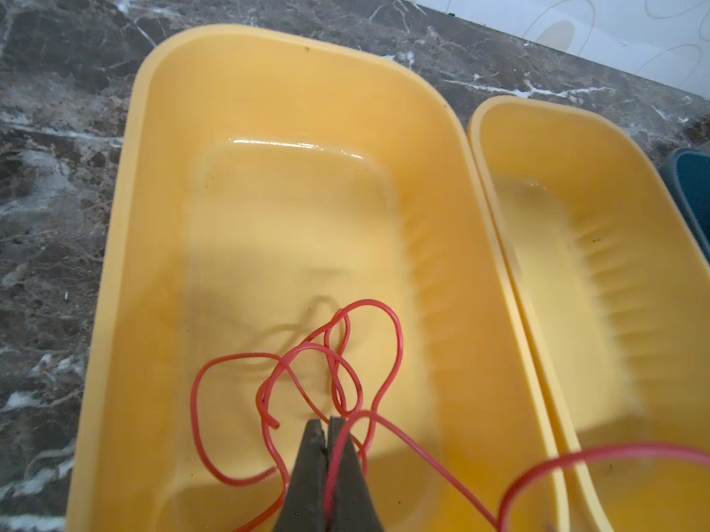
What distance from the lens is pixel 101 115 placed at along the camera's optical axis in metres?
0.167

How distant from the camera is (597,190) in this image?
0.261 meters

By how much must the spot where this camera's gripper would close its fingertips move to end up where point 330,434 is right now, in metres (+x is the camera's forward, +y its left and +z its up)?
(-0.010, -0.004, 0.007)

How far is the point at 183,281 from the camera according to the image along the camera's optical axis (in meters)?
0.148

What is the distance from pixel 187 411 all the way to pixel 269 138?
6.14 inches

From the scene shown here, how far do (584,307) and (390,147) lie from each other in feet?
0.638

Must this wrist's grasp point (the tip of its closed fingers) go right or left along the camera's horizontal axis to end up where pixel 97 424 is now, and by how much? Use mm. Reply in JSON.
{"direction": "left", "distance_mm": 60}

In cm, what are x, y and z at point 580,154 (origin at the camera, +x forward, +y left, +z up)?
(25.4, -17.5, 8.2)

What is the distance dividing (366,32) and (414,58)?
0.052 metres

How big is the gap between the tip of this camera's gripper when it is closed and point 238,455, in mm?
70

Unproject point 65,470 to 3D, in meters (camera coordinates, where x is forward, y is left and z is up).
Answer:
(0.114, 0.123, -0.081)

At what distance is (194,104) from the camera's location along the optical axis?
14.9 cm

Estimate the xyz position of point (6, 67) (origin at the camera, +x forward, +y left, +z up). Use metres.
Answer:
(0.155, 0.206, 0.110)

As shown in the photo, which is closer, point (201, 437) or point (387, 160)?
point (201, 437)

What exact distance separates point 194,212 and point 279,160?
0.064 meters

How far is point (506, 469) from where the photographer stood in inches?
5.46

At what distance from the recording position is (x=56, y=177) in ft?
0.483

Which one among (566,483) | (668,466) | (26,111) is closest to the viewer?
(566,483)

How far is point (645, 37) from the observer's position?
463 millimetres

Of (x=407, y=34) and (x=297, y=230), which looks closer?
(x=297, y=230)

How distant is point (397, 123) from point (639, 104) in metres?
0.434

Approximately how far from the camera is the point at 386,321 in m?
0.187

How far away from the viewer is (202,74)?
14.3 cm

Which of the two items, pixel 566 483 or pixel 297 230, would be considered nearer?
pixel 566 483

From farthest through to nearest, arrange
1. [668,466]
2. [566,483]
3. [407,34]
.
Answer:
[407,34] → [668,466] → [566,483]

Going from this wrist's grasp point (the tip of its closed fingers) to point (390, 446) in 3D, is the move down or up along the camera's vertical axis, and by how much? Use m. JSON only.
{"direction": "down", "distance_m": 0.040}

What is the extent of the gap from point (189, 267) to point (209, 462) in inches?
3.51
